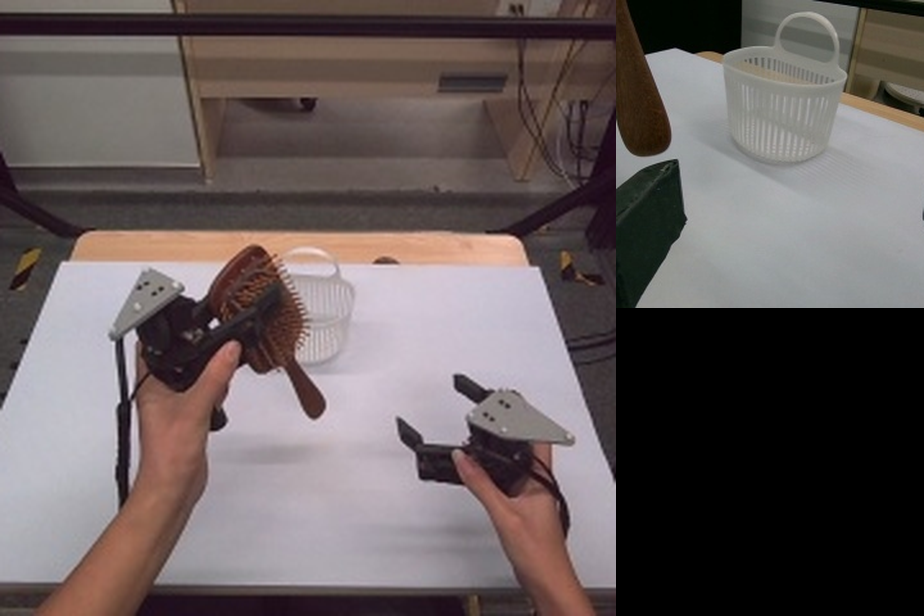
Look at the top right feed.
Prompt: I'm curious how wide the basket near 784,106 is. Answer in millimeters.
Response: 126 mm

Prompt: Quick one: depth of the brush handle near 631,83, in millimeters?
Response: 164 mm

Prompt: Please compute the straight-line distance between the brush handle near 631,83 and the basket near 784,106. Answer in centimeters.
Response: 13.9 cm

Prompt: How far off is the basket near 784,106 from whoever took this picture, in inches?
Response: 10.5 in

